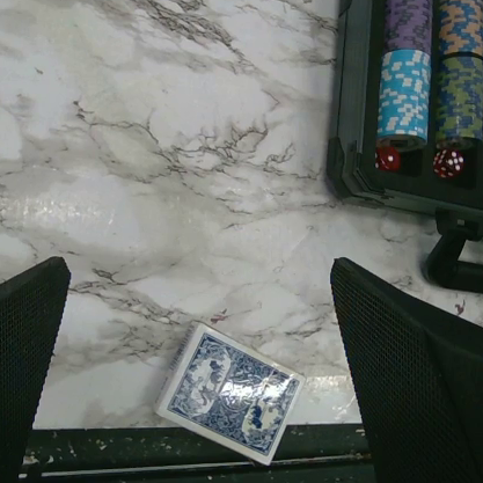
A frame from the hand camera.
Along the approach direction, how far is the blue-white card deck located at (229,395) past the fingertips?
[A] 0.01 meters [B] 0.02 meters
=> B
Does the blue-white card deck located at (229,395) lie left or right of the jaws?
[A] left [B] right
=> B
